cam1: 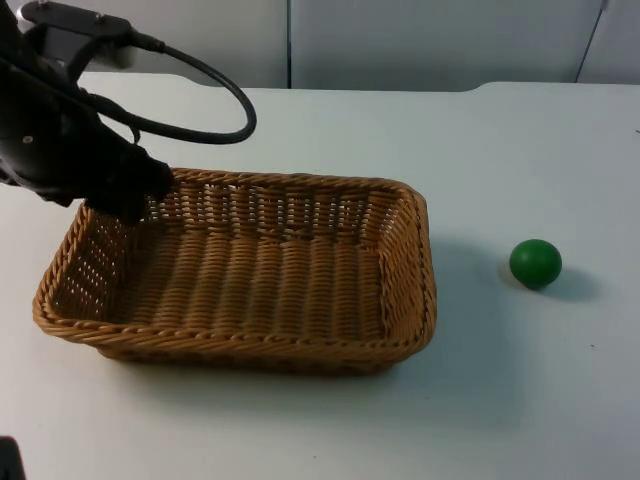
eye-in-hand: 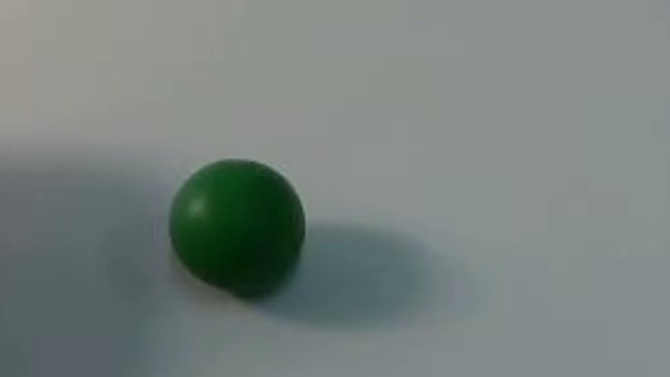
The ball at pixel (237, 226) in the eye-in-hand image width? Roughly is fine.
4 centimeters.
